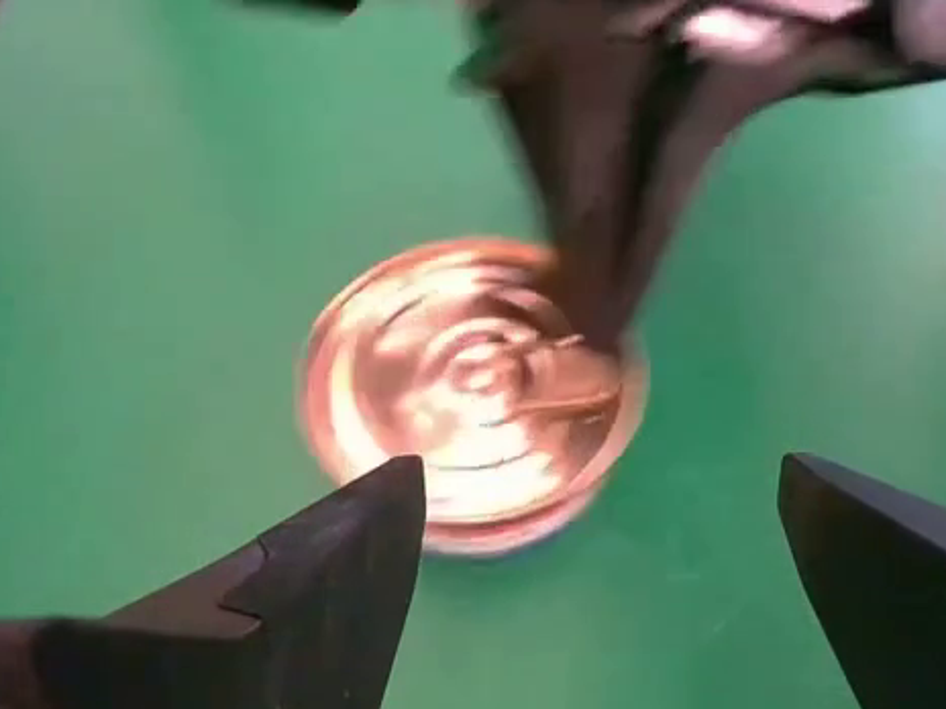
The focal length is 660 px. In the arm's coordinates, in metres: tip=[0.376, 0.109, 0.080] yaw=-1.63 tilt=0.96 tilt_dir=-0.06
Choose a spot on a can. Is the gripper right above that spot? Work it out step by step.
Can: pixel (474, 388)
Where the gripper would land: (585, 620)
Offset right in the picture ≈ -0.032 m
Offset up in the picture ≈ 0.055 m
Picture right, in the arm's axes = (cos(yaw), sin(yaw)) = (cos(-1.63), sin(-1.63)) = (-0.059, -0.998)
Picture up, in the arm's axes = (-sin(yaw), cos(yaw)) = (0.998, -0.059)
Move = offset right × picture right + offset up × picture up = -0.032 × (-0.059, -0.998) + 0.055 × (0.998, -0.059) = (0.057, 0.029) m
Target = tip + move = (0.376, 0.109) + (0.057, 0.029) = (0.433, 0.138) m
Length of the move = √(0.057² + 0.029²) = 0.064 m
Lined up (within 0.02 m)? 0.064 ≥ 0.02, so no
